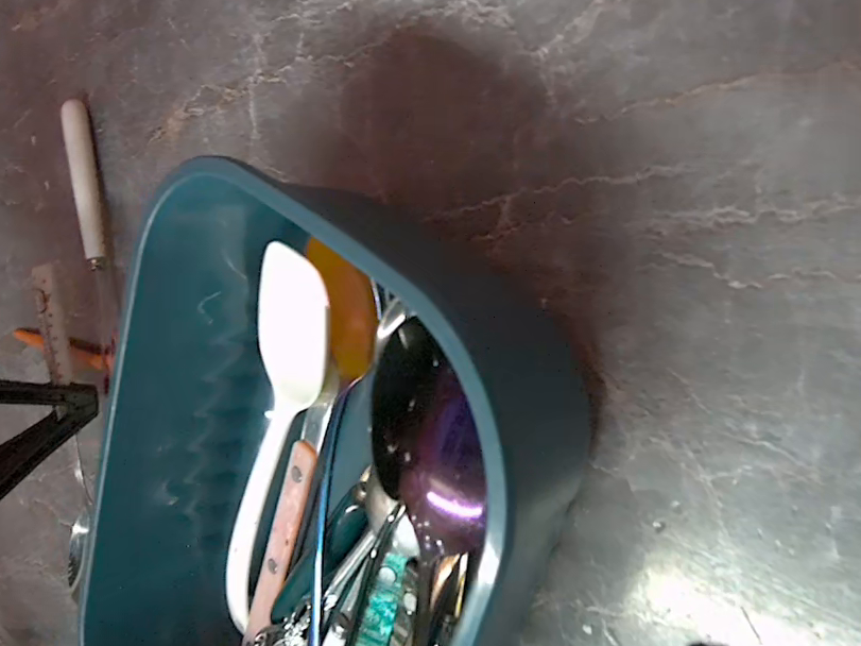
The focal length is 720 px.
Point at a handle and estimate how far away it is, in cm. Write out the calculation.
Position in the image: (81, 156)
Edge pixels: (71, 99), (98, 259)
Apparent size = sqrt((98 - 71)^2 + (259 - 99)^2) = 162 px
Physical size: about 8.1 cm
Depth = focal length * physical size / apparent size = 720 * 8.1 / 162 = 36.0 cm
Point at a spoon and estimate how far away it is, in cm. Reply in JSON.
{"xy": [293, 285], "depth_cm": 25.6}
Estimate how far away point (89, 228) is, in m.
0.38
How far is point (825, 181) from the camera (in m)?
0.17
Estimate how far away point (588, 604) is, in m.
0.23
